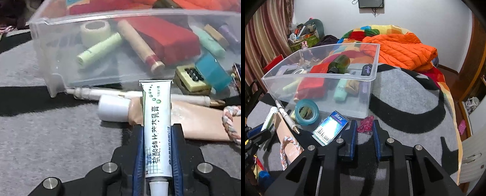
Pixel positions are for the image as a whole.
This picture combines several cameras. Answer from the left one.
Compute the norm of the vector from the beige tube at x=190, y=120 to the white ointment tube at x=157, y=130. I need it in cm. Tell me briefly.
4.0 centimetres or so.
If I drew a straight line from the spot at x=22, y=44 to the spot at x=165, y=78, how long would it be (cm)? Tell me briefly.
roughly 22.0 centimetres
From the camera's point of view, which is nearer: the beige tube at x=190, y=120 or the white ointment tube at x=157, y=130? Answer in a sentence.
Pretty sure it's the white ointment tube.
Of the two, the spot at x=195, y=84 and the spot at x=165, y=78, which one is farther back? Tell me briefly.
The spot at x=165, y=78.
How far away from the viewer does the spot at x=3, y=43 sit (cm)? Tell me briefly.
Roughly 27.2 centimetres from the viewpoint.
The spot at x=22, y=44 is how far from the camera (cm)? Answer in a sentence.
I'd say 26.8 centimetres.
Identify whichever of the spot at x=88, y=57 and the spot at x=124, y=5 lies farther from the camera. Answer in a sentence.
I think the spot at x=124, y=5.
Estimate depth: the spot at x=173, y=99. I need it in cm. Tell me briefly.
Depth: 16.2 centimetres.
